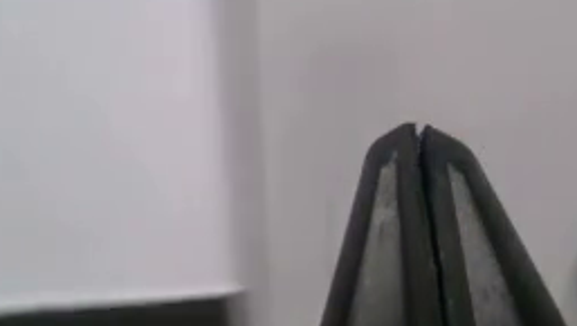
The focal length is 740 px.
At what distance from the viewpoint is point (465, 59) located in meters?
0.362

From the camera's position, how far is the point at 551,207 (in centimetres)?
42.3

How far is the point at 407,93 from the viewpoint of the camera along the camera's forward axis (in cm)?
36.6

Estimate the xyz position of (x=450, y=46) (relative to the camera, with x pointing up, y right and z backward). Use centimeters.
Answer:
(5.8, 7.9, -35.6)

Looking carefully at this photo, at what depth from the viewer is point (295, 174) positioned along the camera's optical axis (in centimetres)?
37.8

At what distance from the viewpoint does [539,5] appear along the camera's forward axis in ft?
1.157

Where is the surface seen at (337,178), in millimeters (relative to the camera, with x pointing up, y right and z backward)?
(-8, 26, -386)

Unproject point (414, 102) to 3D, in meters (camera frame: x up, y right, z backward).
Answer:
(0.031, 0.064, -0.369)

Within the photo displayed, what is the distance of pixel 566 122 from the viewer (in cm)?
39.2

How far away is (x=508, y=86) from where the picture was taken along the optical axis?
0.374 metres

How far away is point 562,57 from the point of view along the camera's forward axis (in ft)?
1.215

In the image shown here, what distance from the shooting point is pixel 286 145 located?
36.8cm
